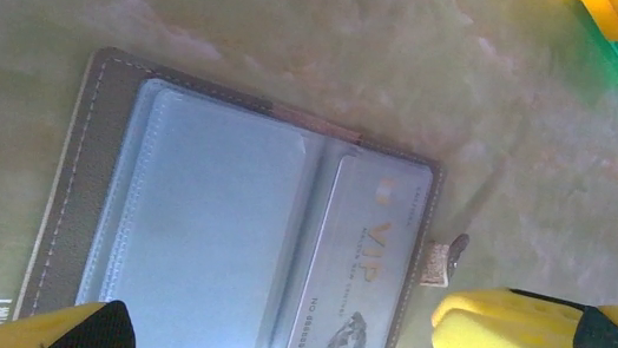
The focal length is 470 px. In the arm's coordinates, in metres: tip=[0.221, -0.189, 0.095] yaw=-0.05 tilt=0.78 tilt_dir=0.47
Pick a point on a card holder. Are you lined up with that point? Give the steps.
Card holder: pixel (256, 236)
Where the gripper would land if it went straight down: (212, 220)
Error right in the image: about 0.015 m
Error up in the image: about -0.008 m
Image right, in the arm's axes = (cos(yaw), sin(yaw)) = (cos(-0.05), sin(-0.05)) = (0.999, -0.050)
Image up, in the arm's axes = (-sin(yaw), cos(yaw)) = (0.050, 0.999)
Move = error right * image right + error up * image up = 0.015 * (0.999, -0.050) + (-0.008) * (0.050, 0.999) = (0.015, -0.009) m
Goal = tip + move = (0.221, -0.189) + (0.015, -0.009) = (0.236, -0.198) m
Length of the move = sqrt(0.015^2 + (-0.009)^2) = 0.017 m
Lined up (within 0.02 m)? 0.017 < 0.02, so yes
